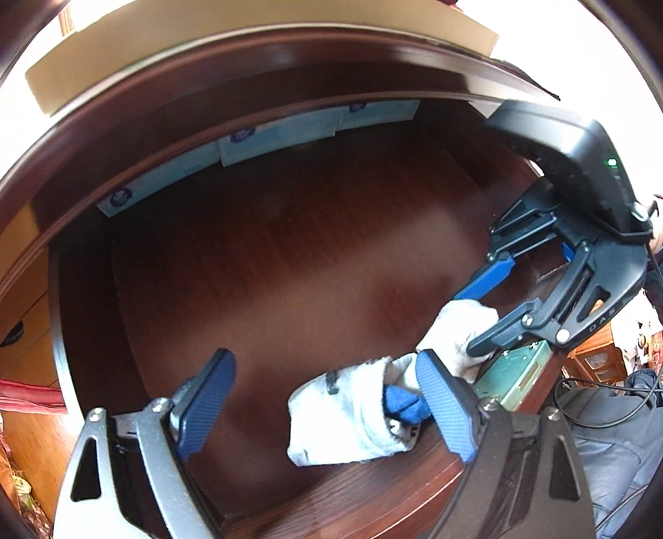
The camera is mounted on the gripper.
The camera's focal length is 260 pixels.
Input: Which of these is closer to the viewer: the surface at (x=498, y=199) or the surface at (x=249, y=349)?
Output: The surface at (x=249, y=349).
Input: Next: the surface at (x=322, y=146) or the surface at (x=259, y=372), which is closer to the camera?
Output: The surface at (x=259, y=372).
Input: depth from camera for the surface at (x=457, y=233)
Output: 29.5 cm.
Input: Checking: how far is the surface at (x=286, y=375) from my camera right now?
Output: 21.6 cm.
